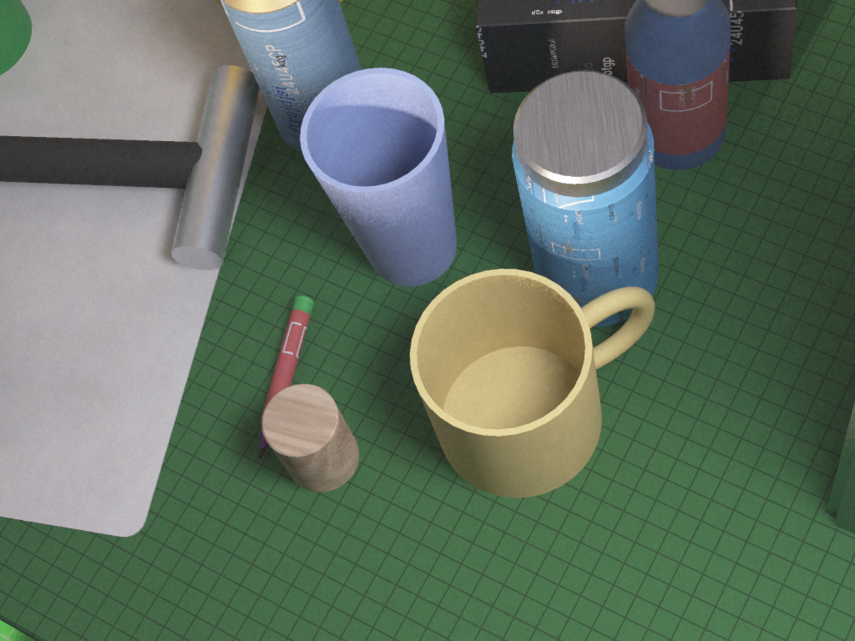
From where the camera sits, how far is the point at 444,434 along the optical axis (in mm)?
665

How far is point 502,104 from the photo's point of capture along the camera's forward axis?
0.803m

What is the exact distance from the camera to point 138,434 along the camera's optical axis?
0.751m

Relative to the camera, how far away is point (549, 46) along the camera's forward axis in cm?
76.5

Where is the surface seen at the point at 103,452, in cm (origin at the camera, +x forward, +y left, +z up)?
(75.0, 16.2, -6.6)

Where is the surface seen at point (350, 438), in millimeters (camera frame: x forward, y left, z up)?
(708, 36, -56)

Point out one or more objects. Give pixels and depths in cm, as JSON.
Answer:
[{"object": "cup", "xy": [382, 148], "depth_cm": 73.4}, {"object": "pen", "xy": [289, 353], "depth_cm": 74.7}]

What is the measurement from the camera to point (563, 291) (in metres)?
0.659

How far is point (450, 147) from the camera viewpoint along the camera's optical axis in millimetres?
796

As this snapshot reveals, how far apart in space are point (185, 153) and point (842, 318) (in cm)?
34.4

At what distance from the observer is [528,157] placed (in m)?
0.621

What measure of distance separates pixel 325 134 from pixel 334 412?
129 millimetres

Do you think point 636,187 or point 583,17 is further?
point 583,17

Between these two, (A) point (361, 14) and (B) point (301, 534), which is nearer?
(B) point (301, 534)

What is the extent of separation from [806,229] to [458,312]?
0.186 m

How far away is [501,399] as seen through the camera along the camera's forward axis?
725 millimetres

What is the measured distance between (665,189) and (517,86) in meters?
0.099

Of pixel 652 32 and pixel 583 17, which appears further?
pixel 583 17
